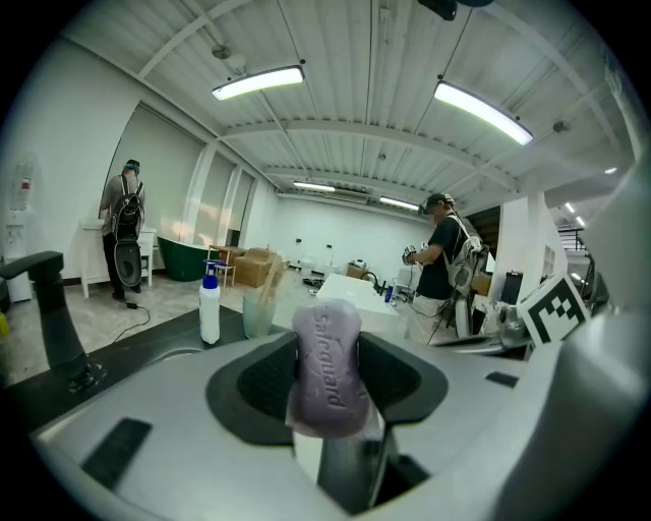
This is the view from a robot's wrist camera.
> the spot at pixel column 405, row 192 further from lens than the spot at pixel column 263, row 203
no
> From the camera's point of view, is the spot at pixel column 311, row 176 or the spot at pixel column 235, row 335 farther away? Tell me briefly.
The spot at pixel column 311, row 176 is farther.
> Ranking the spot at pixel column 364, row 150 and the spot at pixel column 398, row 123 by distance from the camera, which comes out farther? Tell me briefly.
It would be the spot at pixel column 364, row 150.
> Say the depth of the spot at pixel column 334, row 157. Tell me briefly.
About 2.69 m from the camera.
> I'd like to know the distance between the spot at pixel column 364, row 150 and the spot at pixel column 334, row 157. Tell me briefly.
The distance is about 0.67 m.
